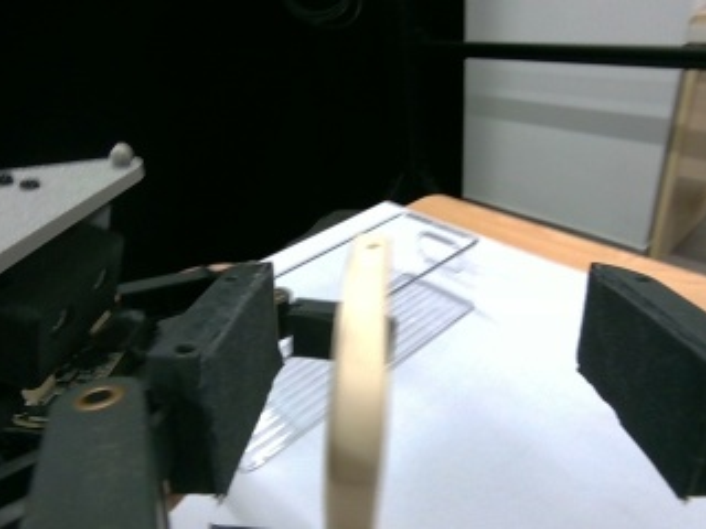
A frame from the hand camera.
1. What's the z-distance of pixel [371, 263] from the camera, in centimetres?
approx. 12.7 centimetres
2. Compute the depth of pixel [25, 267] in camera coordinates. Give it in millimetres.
approx. 130 millimetres
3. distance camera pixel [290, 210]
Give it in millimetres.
approx. 1501 millimetres
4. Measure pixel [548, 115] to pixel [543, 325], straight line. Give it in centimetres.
approx. 129.7 centimetres
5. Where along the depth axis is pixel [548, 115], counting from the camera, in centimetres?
approx. 150.4 centimetres
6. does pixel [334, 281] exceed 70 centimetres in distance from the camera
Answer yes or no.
no
